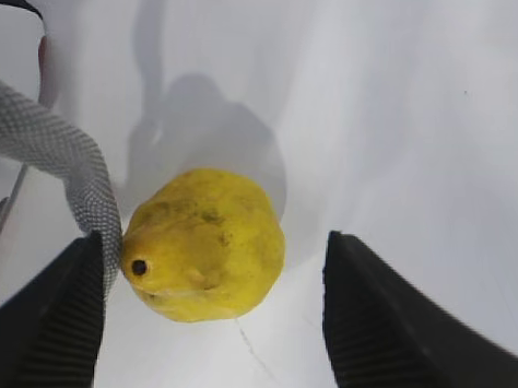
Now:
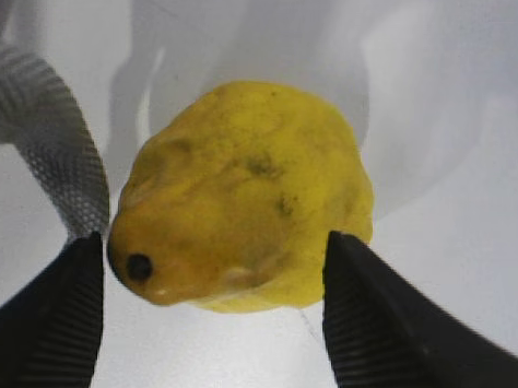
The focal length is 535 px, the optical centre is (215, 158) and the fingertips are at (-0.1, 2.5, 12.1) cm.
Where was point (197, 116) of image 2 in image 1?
[172, 188]
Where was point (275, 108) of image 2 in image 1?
[220, 184]
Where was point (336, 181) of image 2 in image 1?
[256, 227]
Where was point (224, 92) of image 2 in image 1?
[189, 175]
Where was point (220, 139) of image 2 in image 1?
[186, 201]
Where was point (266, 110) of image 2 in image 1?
[214, 186]
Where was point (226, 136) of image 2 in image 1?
[190, 199]
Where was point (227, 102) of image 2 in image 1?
[191, 180]
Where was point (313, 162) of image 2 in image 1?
[242, 215]
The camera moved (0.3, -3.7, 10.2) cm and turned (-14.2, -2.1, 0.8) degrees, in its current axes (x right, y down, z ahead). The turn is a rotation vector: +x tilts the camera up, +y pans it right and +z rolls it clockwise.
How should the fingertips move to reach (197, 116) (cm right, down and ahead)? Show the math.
Match in image 1: (172, 188)
Lens distortion: small
Without the rotation = (172, 188) rotated by (14.2, 2.1, -0.8) degrees = (191, 55)
Disparity in y = 55 - 116 = -61 px
Pixels from centre = 55 - 158 = -103 px
Depth = (focal length · move down - pixels from centre · move ahead) / disparity = (535 · (-3.7) - (-103) · 10.2) / (-61) = (-1979.5 - (-1050.6)) / (-61) = -928.9 / (-61) = 15.2 cm
Right of the camera = (x - centre x) · depth / focal length = (197 - 215) · 15.2 / 535 = -0.5 cm
Down from the camera = (y - centre y) · depth / focal length = (116 - 158) · 15.2 / 535 = -1.2 cm
Offset = (right, down, depth) - fingertips = (-0.5, -1.2, 15.2) - (-0.1, 2.5, 12.1) = (-0.4, -3.7, 3.1) cm
Between the fingers? no
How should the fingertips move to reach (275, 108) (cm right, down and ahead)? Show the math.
Match in image 1: (220, 184)
Lens distortion: small
Without the rotation = (220, 184) rotated by (14.2, 2.1, -0.8) degrees = (239, 50)
Disparity in y = 50 - 108 = -58 px
Pixels from centre = 50 - 158 = -108 px
Depth = (focal length · move down - pixels from centre · move ahead) / disparity = (535 · (-3.7) - (-108) · 10.2) / (-58) = (-1979.5 - (-1101.6)) / (-58) = -877.9 / (-58) = 15.1 cm
Right of the camera = (x - centre x) · depth / focal length = (275 - 215) · 15.1 / 535 = 1.7 cm
Down from the camera = (y - centre y) · depth / focal length = (108 - 158) · 15.1 / 535 = -1.4 cm
Offset = (right, down, depth) - fingertips = (1.7, -1.4, 15.1) - (-0.1, 2.5, 12.1) = (1.8, -3.9, 3.0) cm
Between the fingers? no
